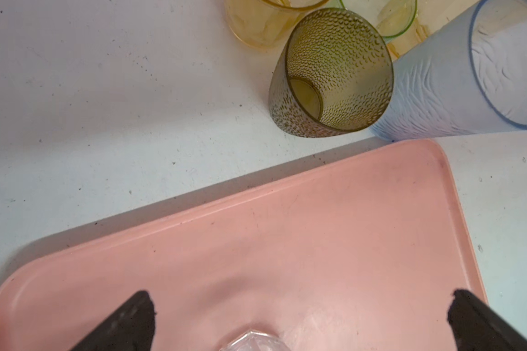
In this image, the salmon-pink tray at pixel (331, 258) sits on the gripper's right.
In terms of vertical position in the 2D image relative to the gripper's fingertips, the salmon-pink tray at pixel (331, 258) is further up.
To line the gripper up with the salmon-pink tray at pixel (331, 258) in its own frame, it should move 27 mm right and 125 mm down.
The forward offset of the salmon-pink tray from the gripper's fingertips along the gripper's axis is 135 mm.
